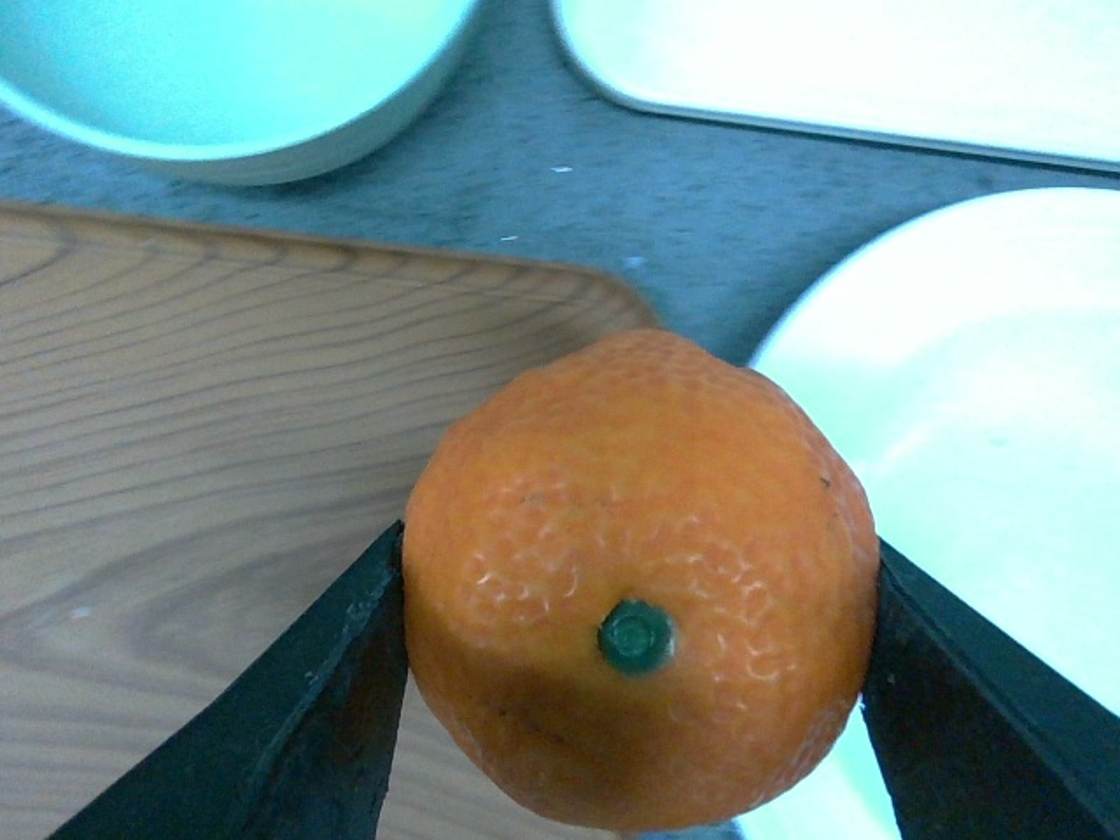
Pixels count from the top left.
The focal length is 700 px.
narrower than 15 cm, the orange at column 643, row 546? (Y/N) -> Y.
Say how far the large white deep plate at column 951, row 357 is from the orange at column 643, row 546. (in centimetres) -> 15.9 cm or so.
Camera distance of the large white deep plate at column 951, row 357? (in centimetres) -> 19.5 cm, roughly.
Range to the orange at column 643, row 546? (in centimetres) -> Depth: 7.7 cm.
